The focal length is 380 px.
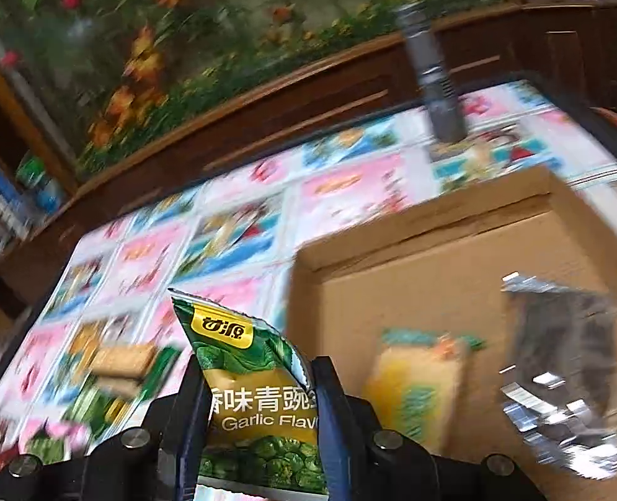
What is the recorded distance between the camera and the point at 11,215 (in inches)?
51.18

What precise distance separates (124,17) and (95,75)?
0.250 meters

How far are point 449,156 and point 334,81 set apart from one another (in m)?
0.845

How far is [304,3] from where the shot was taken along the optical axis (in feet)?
3.398

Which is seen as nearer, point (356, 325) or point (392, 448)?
point (392, 448)

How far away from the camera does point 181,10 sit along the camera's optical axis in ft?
3.293

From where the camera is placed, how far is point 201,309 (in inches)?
4.18

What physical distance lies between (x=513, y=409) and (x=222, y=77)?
1.272 meters

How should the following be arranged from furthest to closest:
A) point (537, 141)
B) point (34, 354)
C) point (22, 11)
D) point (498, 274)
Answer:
point (22, 11)
point (34, 354)
point (537, 141)
point (498, 274)

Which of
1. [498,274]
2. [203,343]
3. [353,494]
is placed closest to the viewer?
[353,494]

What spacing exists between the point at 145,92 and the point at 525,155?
122.0 centimetres

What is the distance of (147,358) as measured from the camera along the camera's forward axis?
28.0 centimetres

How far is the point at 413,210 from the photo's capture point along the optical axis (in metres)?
0.259

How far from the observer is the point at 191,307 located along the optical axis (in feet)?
0.347

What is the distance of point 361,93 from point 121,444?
1196mm

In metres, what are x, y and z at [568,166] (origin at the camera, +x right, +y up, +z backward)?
(0.234, 0.076, -0.276)

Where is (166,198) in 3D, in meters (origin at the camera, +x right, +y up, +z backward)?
(-0.225, 0.085, -0.575)

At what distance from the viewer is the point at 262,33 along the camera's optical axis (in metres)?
1.091

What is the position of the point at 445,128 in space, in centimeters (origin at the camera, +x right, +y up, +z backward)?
(14.9, 12.9, -37.5)

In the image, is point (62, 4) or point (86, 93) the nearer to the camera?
point (62, 4)

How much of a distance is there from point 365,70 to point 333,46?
0.127 metres

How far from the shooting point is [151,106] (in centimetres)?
118.9
